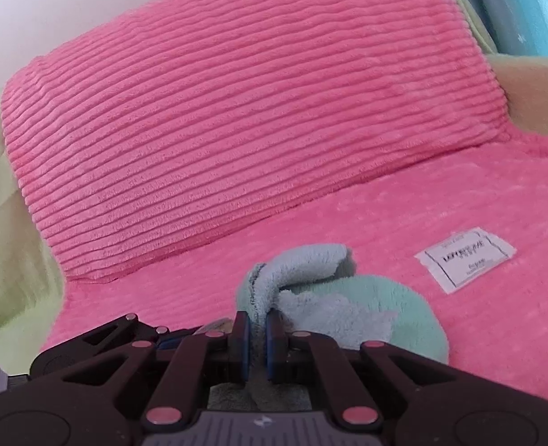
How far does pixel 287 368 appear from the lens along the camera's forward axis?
89mm

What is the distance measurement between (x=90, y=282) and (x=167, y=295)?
21.4cm

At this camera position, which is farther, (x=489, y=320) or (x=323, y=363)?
(x=489, y=320)

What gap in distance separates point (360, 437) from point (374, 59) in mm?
501

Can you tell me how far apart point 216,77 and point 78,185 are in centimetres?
25.9

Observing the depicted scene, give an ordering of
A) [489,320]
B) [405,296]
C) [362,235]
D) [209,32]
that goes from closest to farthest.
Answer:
[405,296] → [489,320] → [362,235] → [209,32]

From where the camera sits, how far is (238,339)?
0.10 metres

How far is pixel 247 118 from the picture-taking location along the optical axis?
0.44 metres

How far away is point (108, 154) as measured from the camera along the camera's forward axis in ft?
1.42

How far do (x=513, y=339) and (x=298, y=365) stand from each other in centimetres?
17.5

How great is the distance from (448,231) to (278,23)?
14.12 inches

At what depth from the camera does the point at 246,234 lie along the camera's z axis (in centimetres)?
47.0

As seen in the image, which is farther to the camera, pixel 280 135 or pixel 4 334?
pixel 4 334

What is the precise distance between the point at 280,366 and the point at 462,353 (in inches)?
6.19

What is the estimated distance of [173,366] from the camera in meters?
0.07

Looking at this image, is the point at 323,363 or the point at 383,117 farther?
the point at 383,117

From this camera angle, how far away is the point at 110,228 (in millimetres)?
463

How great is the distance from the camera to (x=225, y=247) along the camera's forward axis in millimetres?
453

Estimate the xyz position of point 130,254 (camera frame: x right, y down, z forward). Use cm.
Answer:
(-22.1, 4.6, 48.1)

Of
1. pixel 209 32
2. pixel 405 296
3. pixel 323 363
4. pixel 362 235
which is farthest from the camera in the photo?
pixel 209 32

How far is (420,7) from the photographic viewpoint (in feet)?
1.42

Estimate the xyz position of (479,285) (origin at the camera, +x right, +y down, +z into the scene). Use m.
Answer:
(0.164, 0.047, 0.226)

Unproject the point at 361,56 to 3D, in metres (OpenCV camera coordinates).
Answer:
(0.129, -0.245, 0.438)
